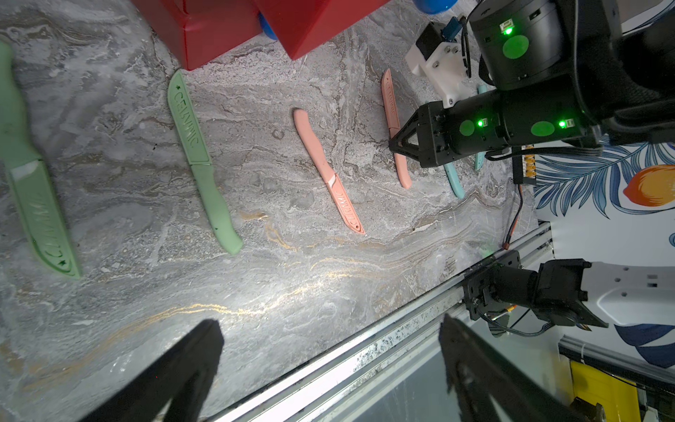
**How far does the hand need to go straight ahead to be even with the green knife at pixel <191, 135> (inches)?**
6.4 in from the fingertips.

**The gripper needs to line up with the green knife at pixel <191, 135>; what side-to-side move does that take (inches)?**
5.3 in to the left.

